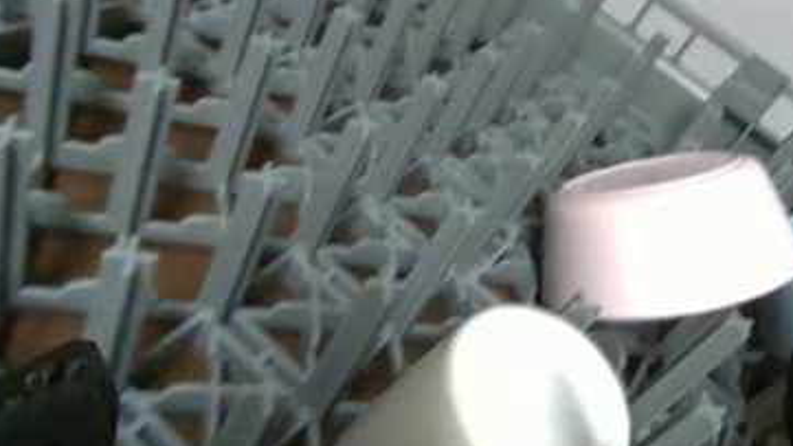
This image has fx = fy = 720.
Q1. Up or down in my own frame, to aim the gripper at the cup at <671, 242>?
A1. down

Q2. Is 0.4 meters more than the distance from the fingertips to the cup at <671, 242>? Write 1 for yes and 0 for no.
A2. 1

